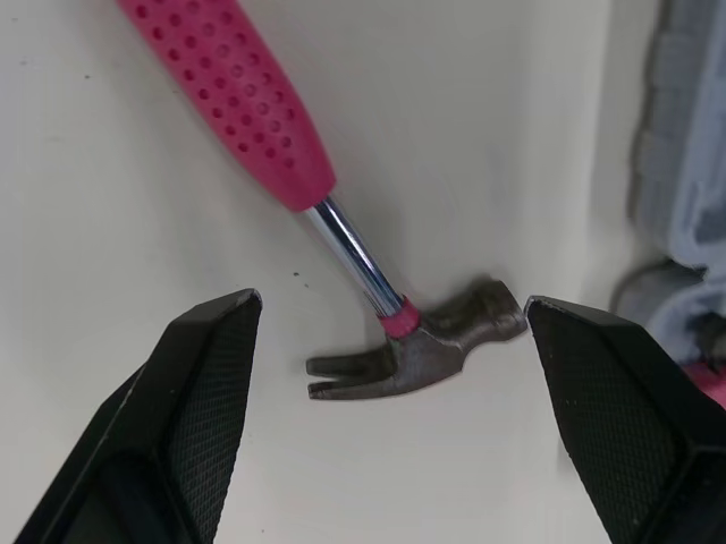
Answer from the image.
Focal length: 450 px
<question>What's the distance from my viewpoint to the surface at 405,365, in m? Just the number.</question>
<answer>0.143</answer>
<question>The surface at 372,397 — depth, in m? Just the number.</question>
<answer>0.149</answer>
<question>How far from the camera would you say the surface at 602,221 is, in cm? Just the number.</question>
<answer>14.2</answer>
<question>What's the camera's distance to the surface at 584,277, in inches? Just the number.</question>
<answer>6.1</answer>
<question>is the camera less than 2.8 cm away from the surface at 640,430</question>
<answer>no</answer>
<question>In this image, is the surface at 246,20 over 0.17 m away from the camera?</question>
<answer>no</answer>
